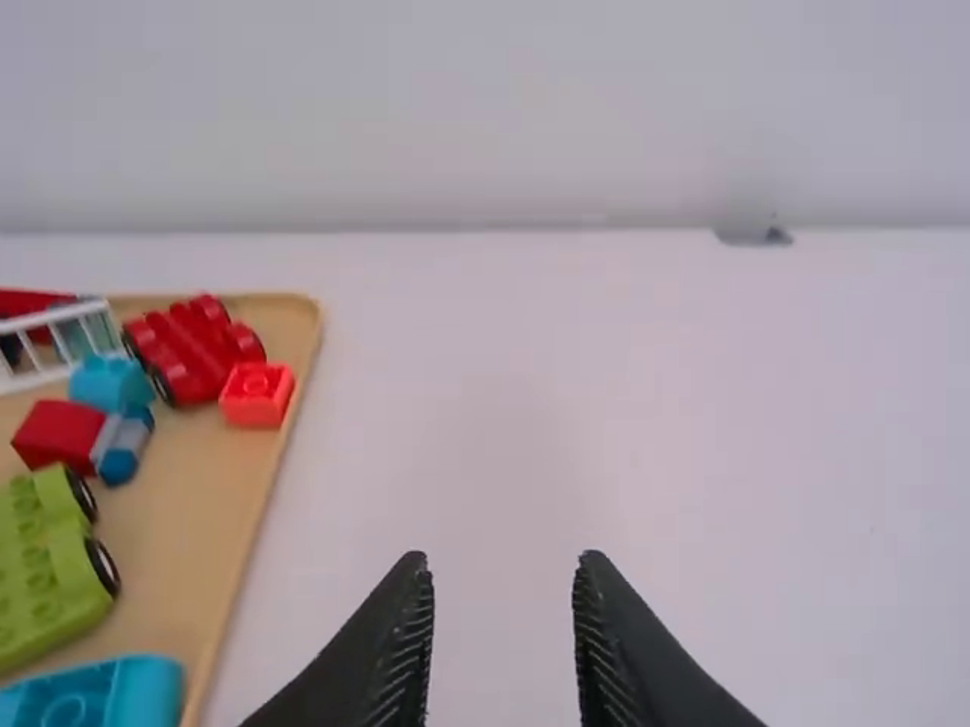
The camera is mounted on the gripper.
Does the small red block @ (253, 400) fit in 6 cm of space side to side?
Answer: yes
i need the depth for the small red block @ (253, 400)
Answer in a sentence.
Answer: The z-distance from the camera to the small red block @ (253, 400) is 32.1 cm.
